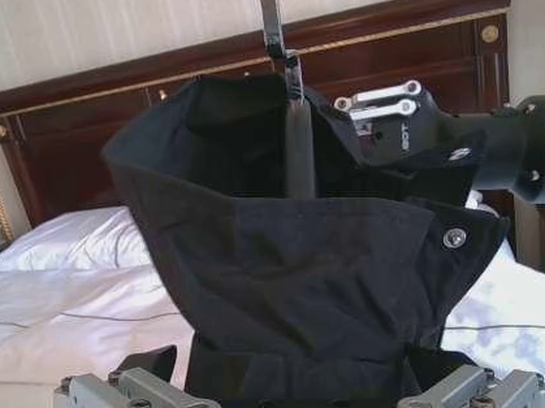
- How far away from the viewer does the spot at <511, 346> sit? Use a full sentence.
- The distance between the lens and the spot at <511, 346> is 0.75 meters.
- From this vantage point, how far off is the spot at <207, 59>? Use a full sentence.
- Relative to the camera, the spot at <207, 59> sits at a depth of 1.78 meters.
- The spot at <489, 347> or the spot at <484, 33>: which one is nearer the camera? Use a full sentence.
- Of the spot at <484, 33> and the spot at <489, 347>, the one nearer the lens is the spot at <489, 347>.
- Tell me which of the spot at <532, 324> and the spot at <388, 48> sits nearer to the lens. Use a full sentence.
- Between the spot at <532, 324> and the spot at <388, 48>, the one closer to the camera is the spot at <532, 324>.
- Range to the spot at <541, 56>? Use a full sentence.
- From the viewpoint of this photo, the spot at <541, 56> is 1.54 meters away.
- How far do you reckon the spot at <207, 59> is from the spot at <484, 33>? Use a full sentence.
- Between the spot at <207, 59> and the spot at <484, 33>, the distance is 0.87 meters.
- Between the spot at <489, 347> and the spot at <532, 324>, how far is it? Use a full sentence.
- The vector from the spot at <532, 324> to the spot at <489, 347> has a length of 0.08 meters.
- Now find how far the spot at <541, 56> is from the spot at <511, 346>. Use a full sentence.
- The real-world distance between the spot at <511, 346> and the spot at <541, 56> is approximately 1.10 meters.
